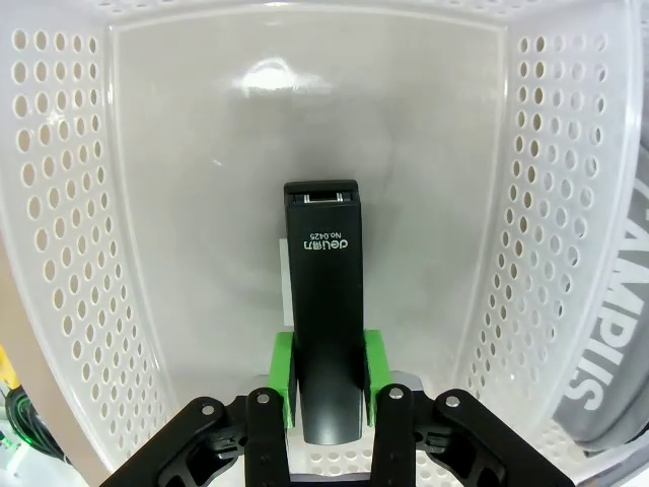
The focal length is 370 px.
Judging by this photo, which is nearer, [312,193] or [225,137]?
[312,193]

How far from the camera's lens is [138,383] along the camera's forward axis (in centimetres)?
17.6

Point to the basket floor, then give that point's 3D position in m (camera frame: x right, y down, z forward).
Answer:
(202, 202), at (-0.057, -0.022, 0.164)

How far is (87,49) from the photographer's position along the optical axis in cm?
11.4

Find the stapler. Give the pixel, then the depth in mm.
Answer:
(326, 294), 131 mm

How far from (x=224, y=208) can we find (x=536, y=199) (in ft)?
0.47

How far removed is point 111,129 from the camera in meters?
0.14

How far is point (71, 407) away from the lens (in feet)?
0.38

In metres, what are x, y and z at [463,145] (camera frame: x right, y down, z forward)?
(0.066, -0.049, 0.162)

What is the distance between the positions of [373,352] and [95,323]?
11.9 centimetres

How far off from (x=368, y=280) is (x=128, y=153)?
0.438 ft

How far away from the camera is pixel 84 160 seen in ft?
0.42

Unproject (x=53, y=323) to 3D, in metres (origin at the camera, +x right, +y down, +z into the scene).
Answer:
(-0.101, 0.027, 0.109)

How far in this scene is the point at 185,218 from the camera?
0.17 meters

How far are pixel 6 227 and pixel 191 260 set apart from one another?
9.6 cm

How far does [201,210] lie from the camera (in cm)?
16.6

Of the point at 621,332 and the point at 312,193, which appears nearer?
the point at 312,193

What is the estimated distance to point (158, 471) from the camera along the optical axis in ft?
0.24
